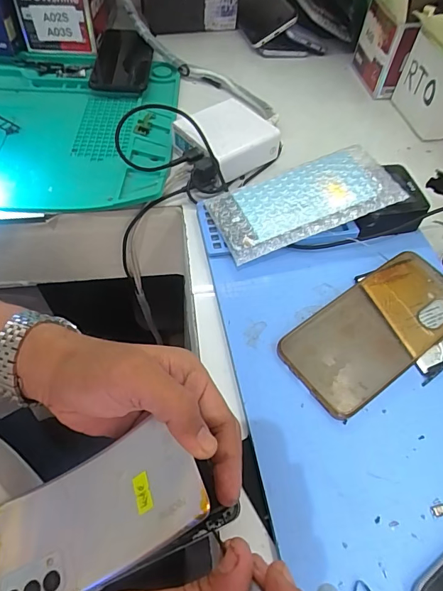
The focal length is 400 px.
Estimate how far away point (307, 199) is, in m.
0.385
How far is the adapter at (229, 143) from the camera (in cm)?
45.1
